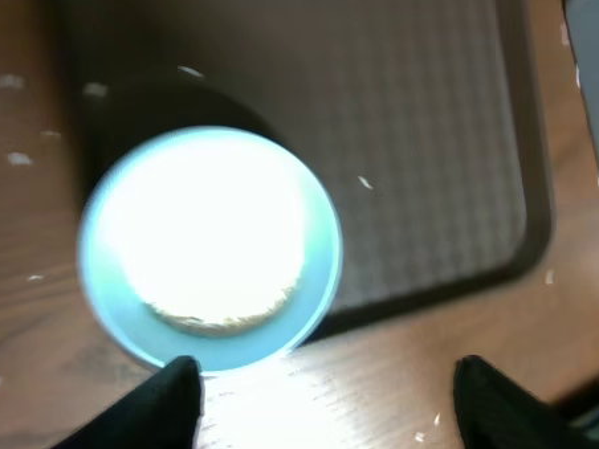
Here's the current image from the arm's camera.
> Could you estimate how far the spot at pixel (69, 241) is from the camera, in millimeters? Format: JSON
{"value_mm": 237}
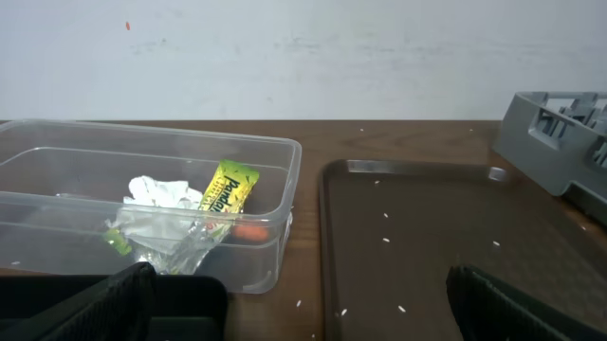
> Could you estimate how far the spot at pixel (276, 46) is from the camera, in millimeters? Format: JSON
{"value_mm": 541}
